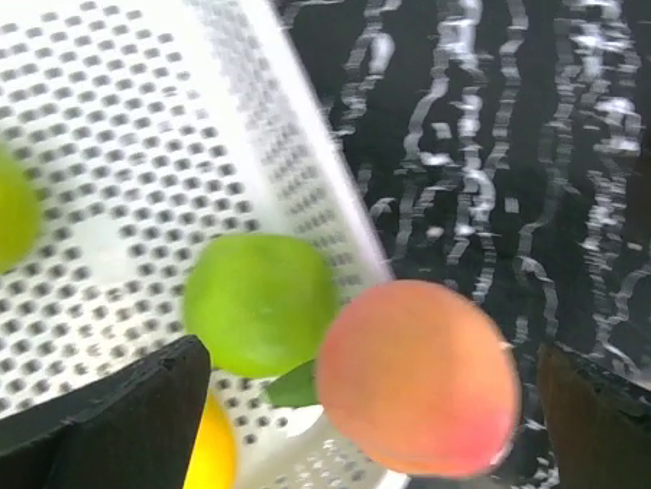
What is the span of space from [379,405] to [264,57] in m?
0.17

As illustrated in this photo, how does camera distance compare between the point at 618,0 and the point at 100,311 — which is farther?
the point at 618,0

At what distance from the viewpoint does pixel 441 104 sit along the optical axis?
0.38 metres

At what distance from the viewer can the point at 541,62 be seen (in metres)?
0.39

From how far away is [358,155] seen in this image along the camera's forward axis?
0.36 m

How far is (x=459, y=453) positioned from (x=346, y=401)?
43 millimetres

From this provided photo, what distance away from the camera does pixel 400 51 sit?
0.38 metres

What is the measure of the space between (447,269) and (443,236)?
0.02m

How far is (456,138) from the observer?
37.4 cm

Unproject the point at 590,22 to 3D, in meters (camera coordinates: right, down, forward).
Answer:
(0.193, -0.162, 0.402)

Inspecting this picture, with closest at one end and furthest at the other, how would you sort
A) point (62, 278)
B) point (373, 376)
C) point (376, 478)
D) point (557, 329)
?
point (373, 376) < point (376, 478) < point (62, 278) < point (557, 329)

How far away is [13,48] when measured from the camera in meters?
0.33

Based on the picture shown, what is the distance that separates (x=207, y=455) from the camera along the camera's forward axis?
0.27m

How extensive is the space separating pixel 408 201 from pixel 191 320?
0.16 metres

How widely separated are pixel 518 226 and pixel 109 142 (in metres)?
0.26

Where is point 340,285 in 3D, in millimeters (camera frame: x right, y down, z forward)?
(8, 21, 288)

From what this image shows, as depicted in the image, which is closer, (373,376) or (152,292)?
(373,376)

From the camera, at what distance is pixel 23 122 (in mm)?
329

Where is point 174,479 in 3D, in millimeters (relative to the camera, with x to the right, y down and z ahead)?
(-34, 54, 129)

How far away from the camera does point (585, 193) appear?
0.39 metres

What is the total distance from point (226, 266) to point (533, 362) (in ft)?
0.71

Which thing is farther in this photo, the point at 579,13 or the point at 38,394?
the point at 579,13

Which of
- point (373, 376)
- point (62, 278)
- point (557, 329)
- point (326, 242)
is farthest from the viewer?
point (557, 329)
